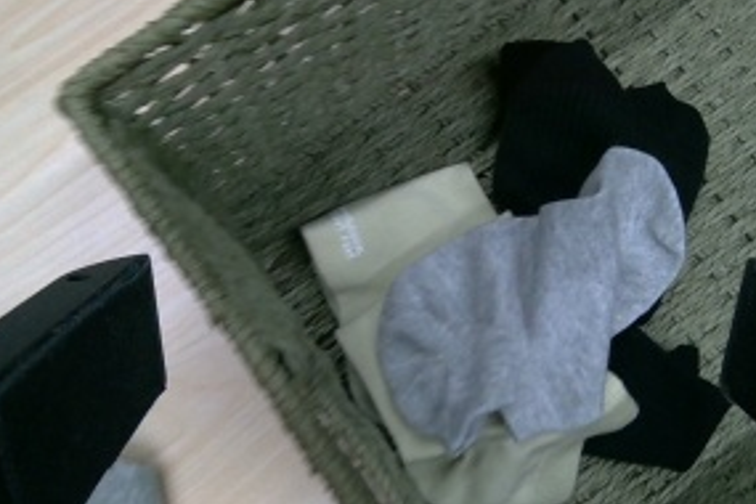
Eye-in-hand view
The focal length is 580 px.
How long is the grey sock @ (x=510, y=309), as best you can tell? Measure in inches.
4.8 in

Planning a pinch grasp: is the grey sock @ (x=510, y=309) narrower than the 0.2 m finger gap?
Yes

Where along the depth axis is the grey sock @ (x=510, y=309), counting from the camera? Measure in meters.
0.196 m

